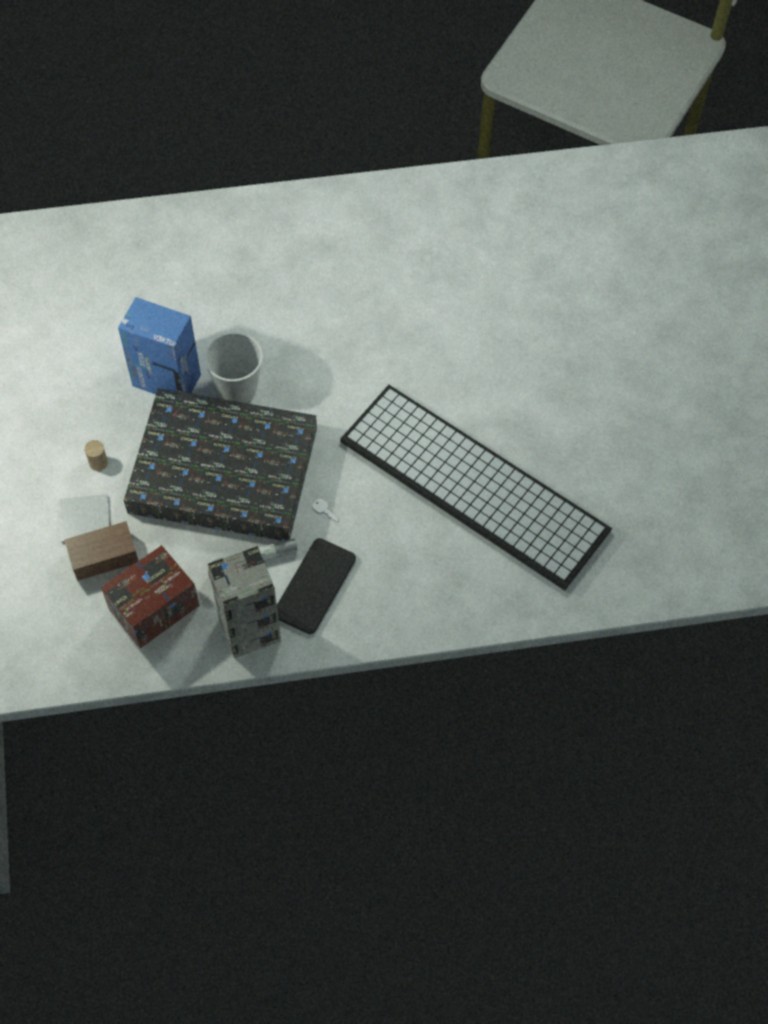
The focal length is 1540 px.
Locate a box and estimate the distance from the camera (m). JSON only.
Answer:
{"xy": [245, 601], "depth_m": 2.141}

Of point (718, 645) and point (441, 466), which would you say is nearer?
point (441, 466)

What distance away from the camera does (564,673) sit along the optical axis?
3.28 m

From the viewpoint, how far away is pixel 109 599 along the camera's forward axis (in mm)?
2259

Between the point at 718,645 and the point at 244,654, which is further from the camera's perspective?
the point at 718,645

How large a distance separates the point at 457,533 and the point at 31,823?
124.9cm

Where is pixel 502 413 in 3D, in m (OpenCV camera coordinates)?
(0.192, -0.160, 2.499)

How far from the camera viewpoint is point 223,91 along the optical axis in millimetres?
4020

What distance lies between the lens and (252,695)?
3.25 m

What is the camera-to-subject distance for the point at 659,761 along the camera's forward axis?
319.4 centimetres

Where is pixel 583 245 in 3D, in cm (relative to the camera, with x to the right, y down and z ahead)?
(34.4, -45.9, 265.7)

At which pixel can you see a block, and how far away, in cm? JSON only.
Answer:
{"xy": [101, 550], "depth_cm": 233.2}

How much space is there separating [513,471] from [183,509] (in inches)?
20.48

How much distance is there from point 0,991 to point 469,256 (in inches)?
65.14

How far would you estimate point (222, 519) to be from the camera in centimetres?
236.0

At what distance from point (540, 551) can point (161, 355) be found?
2.162ft

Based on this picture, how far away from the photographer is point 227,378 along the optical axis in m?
2.52

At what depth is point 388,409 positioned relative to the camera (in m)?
2.48

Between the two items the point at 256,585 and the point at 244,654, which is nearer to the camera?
the point at 256,585
